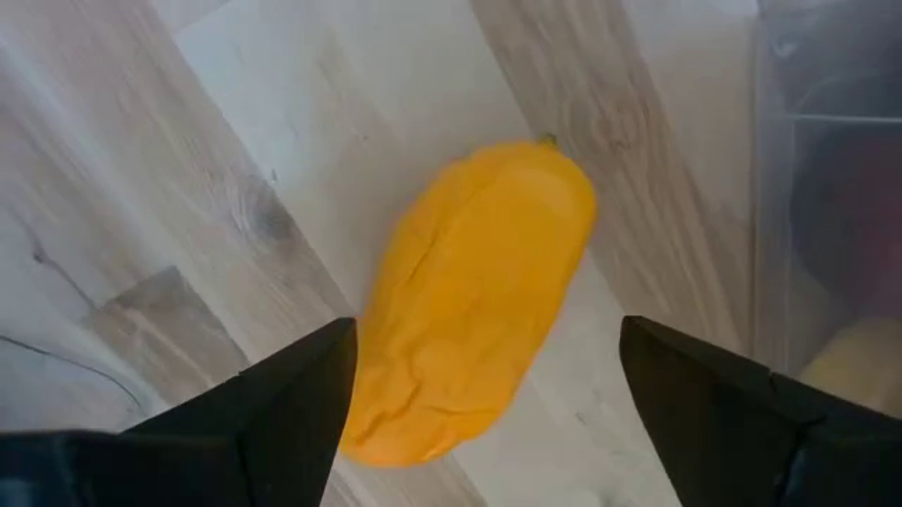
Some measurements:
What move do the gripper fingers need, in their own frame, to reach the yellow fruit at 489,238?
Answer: left by 0 mm, up by 16 mm, forward by 28 mm
